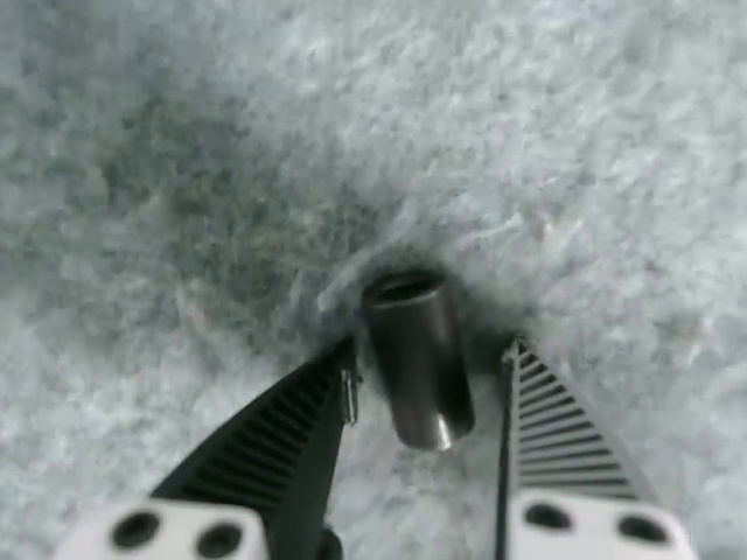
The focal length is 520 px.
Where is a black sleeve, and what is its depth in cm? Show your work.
Location: (419, 355)
Edges: (398, 275), (446, 448)
Size in pixels = √((446 − 398)² + (448 − 275)²) = 180 px
True size ≈ 3.5 cm
Distance = focal length × true size / size in pixels = 520 × 3.5 / 180 = 10.1 cm
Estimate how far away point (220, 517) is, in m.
0.074
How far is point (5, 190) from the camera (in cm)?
10.0
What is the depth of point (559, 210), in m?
0.103
